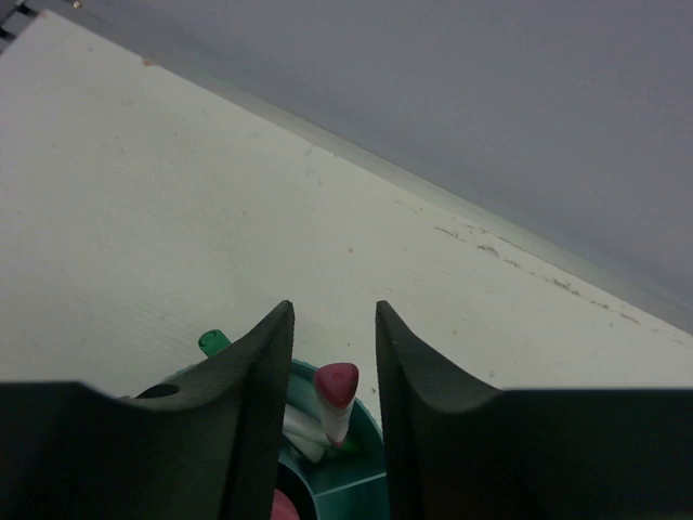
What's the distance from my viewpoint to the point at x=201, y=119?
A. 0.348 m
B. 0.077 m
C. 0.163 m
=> A
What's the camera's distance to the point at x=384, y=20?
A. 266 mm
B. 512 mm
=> A
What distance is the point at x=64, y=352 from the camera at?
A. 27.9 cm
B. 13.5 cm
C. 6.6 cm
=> A
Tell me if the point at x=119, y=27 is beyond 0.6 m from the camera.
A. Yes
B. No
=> B
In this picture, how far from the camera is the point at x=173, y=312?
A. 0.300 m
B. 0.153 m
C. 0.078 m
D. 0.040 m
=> A
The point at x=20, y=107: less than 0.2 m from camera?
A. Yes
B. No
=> B
